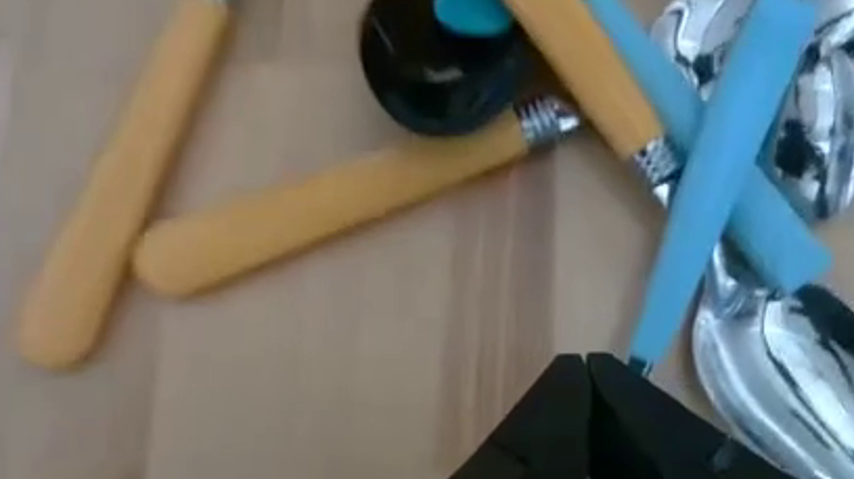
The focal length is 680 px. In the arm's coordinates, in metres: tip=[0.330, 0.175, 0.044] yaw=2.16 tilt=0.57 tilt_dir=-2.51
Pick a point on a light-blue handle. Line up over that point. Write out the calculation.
Light-blue handle: pixel (649, 348)
Where the gripper would land: (566, 385)
Error right in the picture ~ 0.017 m
Error up in the picture ~ 0.008 m
Picture right, in the arm's axes = (cos(yaw), sin(yaw)) = (cos(2.16), sin(2.16)) = (-0.556, 0.831)
Picture up, in the arm's axes = (-sin(yaw), cos(yaw)) = (-0.831, -0.556)
Move = error right * picture right + error up * picture up = 0.017 * (-0.556, 0.831) + 0.008 * (-0.831, -0.556) = (-0.016, 0.010) m
New position = tip + move = (0.330, 0.175) + (-0.016, 0.010) = (0.314, 0.185) m
Length of the move = sqrt((-0.016)**2 + 0.010**2) = 0.019 m
Already lined up (within 0.02 m)? 0.019 < 0.02, so yes
